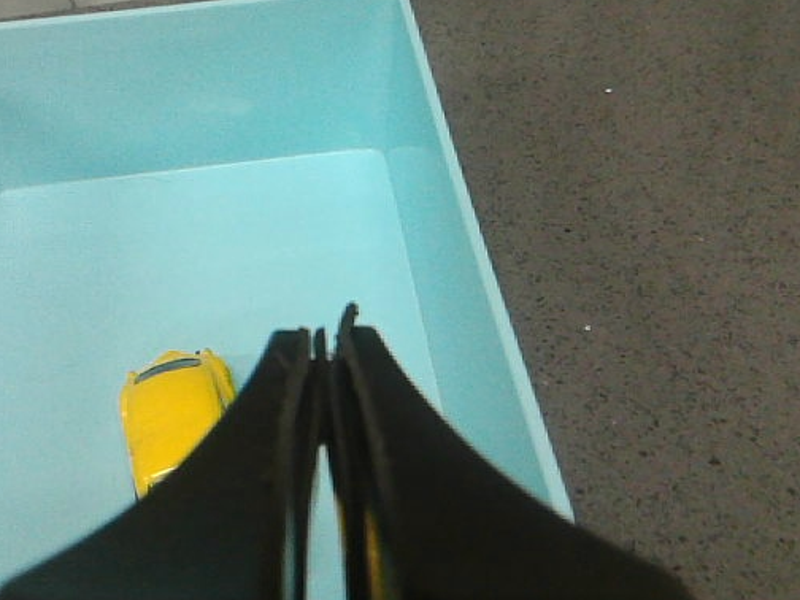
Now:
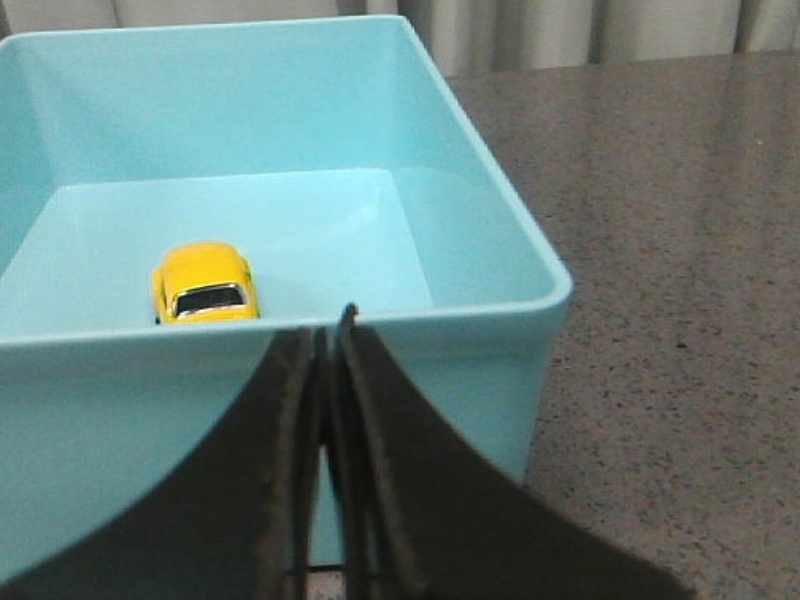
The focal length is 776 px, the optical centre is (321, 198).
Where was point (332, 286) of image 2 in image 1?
hidden
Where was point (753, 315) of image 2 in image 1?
[798, 403]
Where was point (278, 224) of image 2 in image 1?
[259, 252]
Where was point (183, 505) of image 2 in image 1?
on the gripper
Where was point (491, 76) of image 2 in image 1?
out of view
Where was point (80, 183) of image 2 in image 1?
[20, 181]
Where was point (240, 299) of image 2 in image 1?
hidden
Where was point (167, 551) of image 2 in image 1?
on the gripper
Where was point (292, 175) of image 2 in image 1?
[270, 159]
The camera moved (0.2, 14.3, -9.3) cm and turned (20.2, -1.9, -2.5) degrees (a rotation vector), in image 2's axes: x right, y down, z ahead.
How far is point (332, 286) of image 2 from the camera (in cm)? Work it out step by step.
In image 1: hidden, so can't triangulate
Estimated depth ~ 38.9 cm
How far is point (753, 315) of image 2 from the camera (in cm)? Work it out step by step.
In image 1: (798, 403)
Lens distortion: small
Corrected for the turn = (798, 403) rotated by (-20.2, 1.9, 2.5) degrees = (912, 779)
Shift in y = 779 - 315 = 464 px
Pixels from centre = 779 - 198 = 581 px
Depth = (focal length * move down - pixels from centre * move ahead) / shift = (776 * 14.3 - 581 * (-9.3)) / 464 = (11096.8 - (-5403.3)) / 464 = 16500.1 / 464 = 35.6 cm
